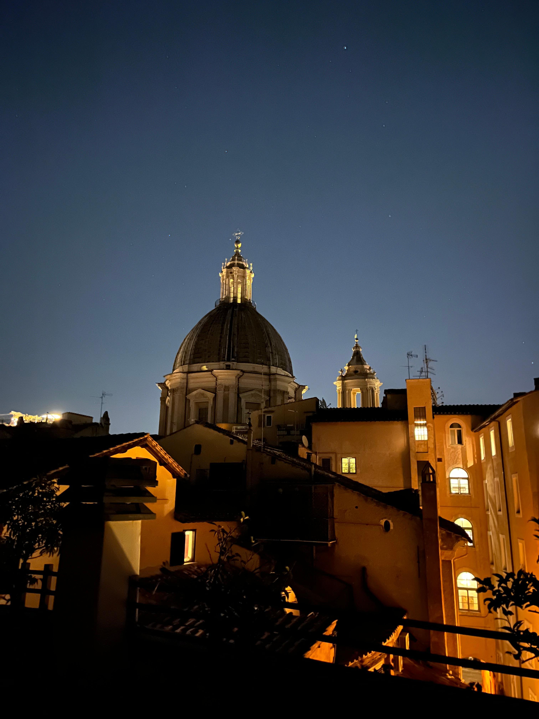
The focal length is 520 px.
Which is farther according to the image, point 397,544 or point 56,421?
point 56,421

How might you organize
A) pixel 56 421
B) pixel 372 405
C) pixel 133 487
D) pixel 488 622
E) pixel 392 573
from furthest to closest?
pixel 372 405, pixel 56 421, pixel 488 622, pixel 392 573, pixel 133 487

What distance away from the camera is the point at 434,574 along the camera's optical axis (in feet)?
63.4

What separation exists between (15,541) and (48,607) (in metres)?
2.78

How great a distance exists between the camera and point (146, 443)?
17031 millimetres

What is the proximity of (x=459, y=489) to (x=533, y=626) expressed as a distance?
33.5 feet

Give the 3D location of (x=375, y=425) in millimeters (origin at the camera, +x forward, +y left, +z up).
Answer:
(30562, -6184, -3833)

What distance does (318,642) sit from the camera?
37.6 ft

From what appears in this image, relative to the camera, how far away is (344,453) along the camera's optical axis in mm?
30328

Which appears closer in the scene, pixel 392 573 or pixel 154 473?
pixel 154 473

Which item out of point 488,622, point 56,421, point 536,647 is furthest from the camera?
point 56,421

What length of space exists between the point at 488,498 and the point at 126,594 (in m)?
25.6

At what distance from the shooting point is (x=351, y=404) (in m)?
55.0

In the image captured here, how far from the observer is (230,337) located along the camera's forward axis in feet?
193

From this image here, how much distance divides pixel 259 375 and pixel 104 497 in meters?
51.0

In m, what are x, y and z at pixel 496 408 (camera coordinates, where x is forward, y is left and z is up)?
(29.55, -12.80, -2.78)

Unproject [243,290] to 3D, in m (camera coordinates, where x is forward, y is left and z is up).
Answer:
(67.94, 3.39, 8.96)

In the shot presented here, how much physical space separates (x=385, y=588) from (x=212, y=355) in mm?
41105

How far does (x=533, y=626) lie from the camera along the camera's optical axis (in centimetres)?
1944

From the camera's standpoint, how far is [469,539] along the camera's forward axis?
21.3 meters

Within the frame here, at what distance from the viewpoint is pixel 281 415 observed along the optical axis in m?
41.4

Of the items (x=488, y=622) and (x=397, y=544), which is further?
(x=488, y=622)

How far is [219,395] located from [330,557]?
117 ft
